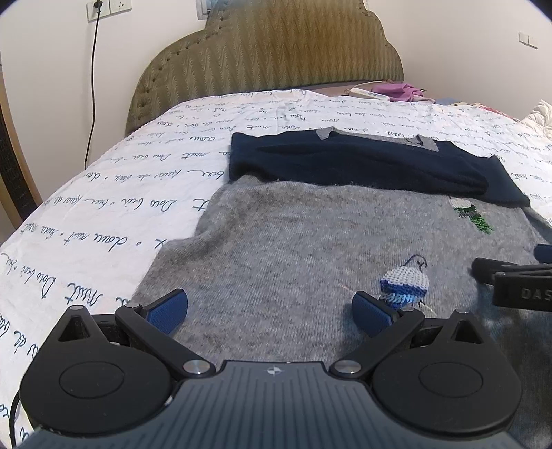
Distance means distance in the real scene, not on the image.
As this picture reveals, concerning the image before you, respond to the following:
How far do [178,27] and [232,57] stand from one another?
26.7 cm

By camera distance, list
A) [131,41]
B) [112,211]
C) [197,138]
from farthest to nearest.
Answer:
[131,41] → [197,138] → [112,211]

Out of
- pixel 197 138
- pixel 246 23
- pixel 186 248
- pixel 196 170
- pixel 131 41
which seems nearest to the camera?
pixel 186 248

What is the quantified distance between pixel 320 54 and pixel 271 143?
1161mm

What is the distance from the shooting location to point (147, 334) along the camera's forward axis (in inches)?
2.83

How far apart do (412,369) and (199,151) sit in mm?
389

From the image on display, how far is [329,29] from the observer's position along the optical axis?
1076 millimetres

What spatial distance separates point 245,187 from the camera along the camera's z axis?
0.23 metres

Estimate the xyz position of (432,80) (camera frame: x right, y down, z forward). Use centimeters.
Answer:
(133.0, -124.7, 154.8)

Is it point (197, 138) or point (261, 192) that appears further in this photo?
point (197, 138)

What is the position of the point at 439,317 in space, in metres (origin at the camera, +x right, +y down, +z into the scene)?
(0.102, 0.052, 0.126)

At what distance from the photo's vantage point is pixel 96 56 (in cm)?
56.7

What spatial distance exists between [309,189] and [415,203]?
0.358 ft

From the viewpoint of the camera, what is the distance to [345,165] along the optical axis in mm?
267

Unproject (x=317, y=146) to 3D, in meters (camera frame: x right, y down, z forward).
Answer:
(0.053, -0.100, 0.290)

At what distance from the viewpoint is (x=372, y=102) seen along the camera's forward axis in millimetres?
621

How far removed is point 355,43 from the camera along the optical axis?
123.6cm

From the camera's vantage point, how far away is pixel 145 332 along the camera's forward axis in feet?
0.24

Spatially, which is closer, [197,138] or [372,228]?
[372,228]

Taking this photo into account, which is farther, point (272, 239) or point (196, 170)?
point (196, 170)

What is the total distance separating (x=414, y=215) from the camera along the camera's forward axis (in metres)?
0.21

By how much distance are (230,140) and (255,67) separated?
796mm

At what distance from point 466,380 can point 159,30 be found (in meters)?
1.11
